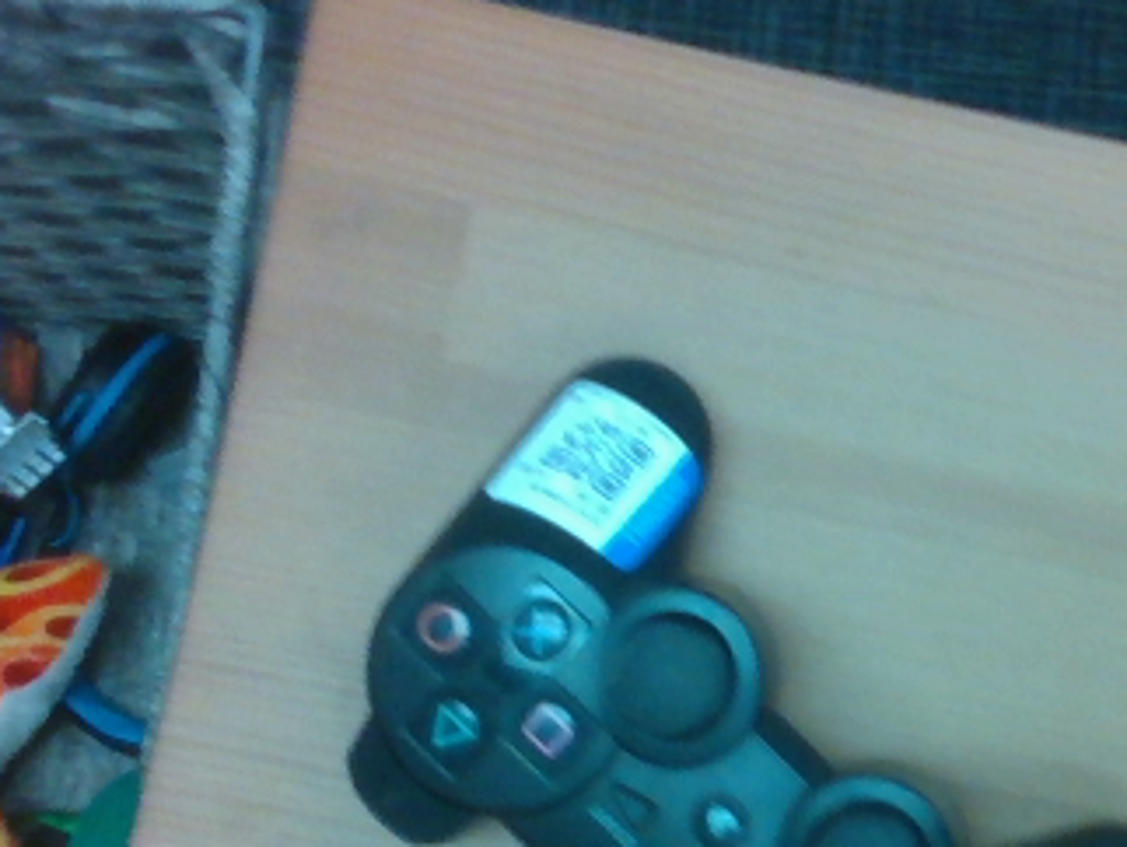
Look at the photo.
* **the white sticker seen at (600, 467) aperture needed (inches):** 1.2
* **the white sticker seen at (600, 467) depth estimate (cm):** 37.8
